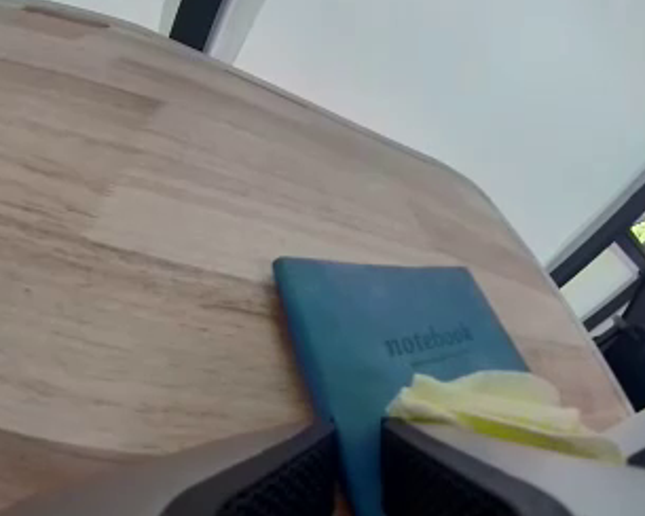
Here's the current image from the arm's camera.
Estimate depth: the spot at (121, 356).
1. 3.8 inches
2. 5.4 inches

1. 3.8 inches

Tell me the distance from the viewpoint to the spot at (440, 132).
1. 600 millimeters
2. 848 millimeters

2. 848 millimeters

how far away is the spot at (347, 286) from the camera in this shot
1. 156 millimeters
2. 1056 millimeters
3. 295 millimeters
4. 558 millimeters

1. 156 millimeters

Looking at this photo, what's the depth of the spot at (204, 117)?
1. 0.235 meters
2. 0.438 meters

1. 0.235 meters

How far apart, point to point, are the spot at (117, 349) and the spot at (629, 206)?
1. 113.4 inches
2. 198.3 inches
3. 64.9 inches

3. 64.9 inches

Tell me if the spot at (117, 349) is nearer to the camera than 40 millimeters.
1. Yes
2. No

2. No

